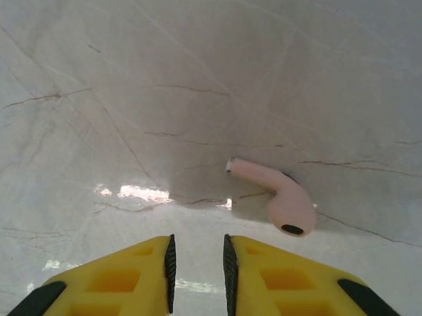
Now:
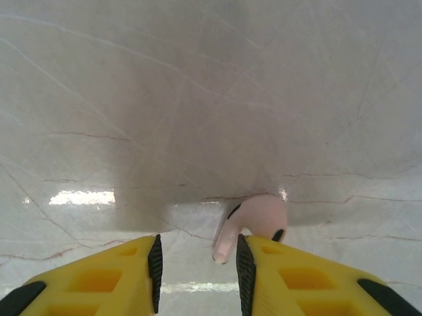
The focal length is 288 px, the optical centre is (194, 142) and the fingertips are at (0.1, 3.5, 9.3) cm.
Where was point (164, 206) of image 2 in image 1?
[254, 168]
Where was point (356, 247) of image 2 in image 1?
out of view
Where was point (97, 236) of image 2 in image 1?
[187, 193]
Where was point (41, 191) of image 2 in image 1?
[141, 143]
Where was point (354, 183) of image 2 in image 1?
out of view
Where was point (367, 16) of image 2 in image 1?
out of view
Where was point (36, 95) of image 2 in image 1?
[146, 48]
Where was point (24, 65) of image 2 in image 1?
[139, 18]
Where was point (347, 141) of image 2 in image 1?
out of view
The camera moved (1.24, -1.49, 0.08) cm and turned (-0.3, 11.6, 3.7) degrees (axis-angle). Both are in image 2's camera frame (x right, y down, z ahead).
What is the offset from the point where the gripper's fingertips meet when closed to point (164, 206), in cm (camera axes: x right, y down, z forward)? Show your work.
In image 1: (254, 168)
Lens distortion: small
With the camera's turn undone = (254, 168) rotated by (0.3, -11.6, -3.7) degrees = (196, 164)
Parallax in y = 164 - 206 = -42 px
Pixels from centre = 164 - 142 = 22 px
Depth = (focal length × move down - pixels from centre × move ahead) / parallax = (288 × (-1.49) - 22 × 0.08) / (-42) = (-429.12 - 1.76) / (-42) = -430.88 / (-42) = 10.3 cm
Right of the camera = (x - centre x) × depth / focal length = (164 - 194) × 10.3 / 288 = -1.1 cm
Down from the camera = (y - centre y) × depth / focal length = (206 - 142) × 10.3 / 288 = 2.3 cm
Offset = (right, down, depth) - fingertips = (-1.1, 2.3, 10.3) - (0.1, 3.5, 9.3) = (-1.2, -1.2, 1.0) cm
Between the fingers? maybe
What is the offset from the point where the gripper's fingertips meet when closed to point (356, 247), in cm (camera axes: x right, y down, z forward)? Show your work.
In image 1: out of view, so can't triangulate
Estimated depth ≈ 10.6 cm
Right of the camera = (x - centre x) × depth / focal length = (356 - 194) × 10.6 / 288 = 6.0 cm
Down from the camera = (y - centre y) × depth / focal length = (247 - 142) × 10.6 / 288 = 3.9 cm
Offset = (right, down, depth) - fingertips = (6.0, 3.9, 10.6) - (0.1, 3.5, 9.3) = (5.9, 0.4, 1.3) cm
Between the fingers? no
